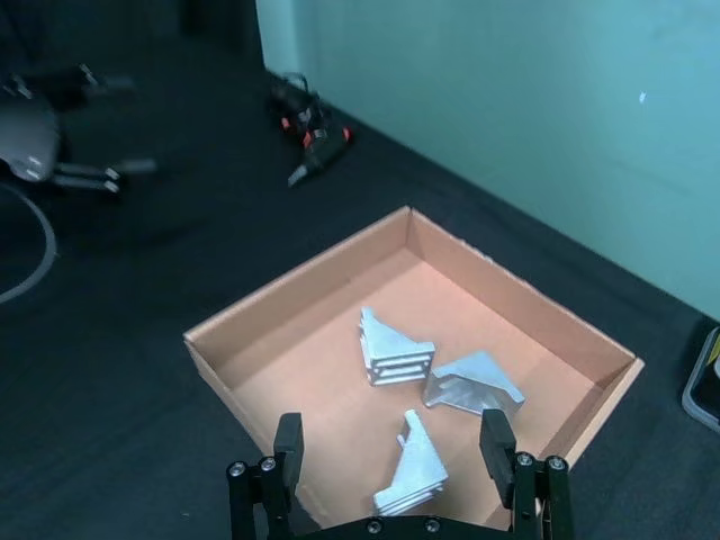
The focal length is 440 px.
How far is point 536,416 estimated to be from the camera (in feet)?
0.933

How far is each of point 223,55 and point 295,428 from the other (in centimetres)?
65.0

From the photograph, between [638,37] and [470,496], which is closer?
[470,496]

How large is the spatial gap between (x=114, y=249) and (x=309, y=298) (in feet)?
0.575

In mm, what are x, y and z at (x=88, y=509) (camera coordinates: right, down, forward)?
(-144, 127, 234)

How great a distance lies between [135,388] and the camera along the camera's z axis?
0.282 m

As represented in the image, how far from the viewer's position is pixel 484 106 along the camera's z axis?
0.722 metres

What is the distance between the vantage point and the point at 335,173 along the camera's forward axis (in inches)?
18.15

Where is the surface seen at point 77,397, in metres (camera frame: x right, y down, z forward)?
(-0.177, 0.080, 0.276)

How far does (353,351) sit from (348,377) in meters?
0.021

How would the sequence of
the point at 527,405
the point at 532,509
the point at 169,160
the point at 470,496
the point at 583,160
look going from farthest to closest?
1. the point at 583,160
2. the point at 169,160
3. the point at 527,405
4. the point at 470,496
5. the point at 532,509

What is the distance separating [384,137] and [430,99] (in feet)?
1.107

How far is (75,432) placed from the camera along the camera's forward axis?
0.855 ft

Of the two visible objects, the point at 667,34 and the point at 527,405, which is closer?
the point at 527,405

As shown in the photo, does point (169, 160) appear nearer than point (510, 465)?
No

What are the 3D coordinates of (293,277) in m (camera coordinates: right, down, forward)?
(-0.045, 0.004, 0.304)

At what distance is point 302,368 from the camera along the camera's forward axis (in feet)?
0.977

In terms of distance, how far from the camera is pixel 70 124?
49.5cm

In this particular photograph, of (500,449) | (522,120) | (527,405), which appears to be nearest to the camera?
(500,449)

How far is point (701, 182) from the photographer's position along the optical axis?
0.545 m

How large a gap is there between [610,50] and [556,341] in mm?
440

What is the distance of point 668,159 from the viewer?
559 millimetres

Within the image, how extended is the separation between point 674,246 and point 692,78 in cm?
22.0
